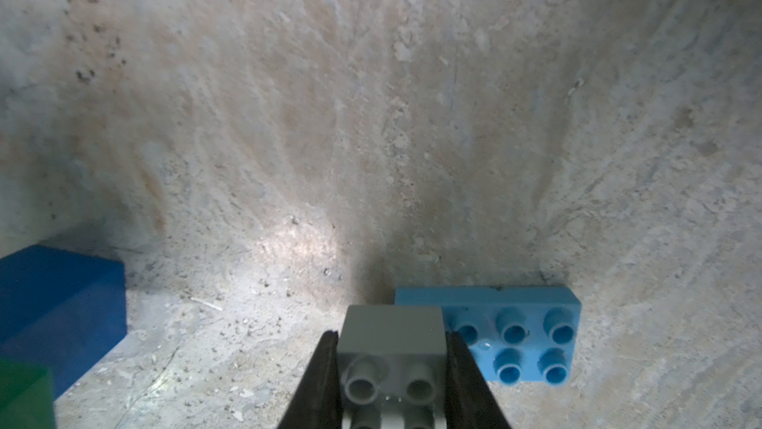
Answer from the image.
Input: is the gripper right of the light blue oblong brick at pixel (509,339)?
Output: no
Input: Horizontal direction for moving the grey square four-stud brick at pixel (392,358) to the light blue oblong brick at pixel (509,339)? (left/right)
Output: right
